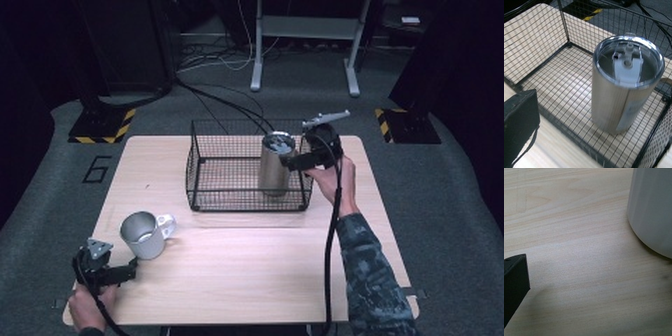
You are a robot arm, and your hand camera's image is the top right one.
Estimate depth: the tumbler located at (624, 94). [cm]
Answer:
17.9 cm
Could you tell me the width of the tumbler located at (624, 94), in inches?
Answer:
3.4 in
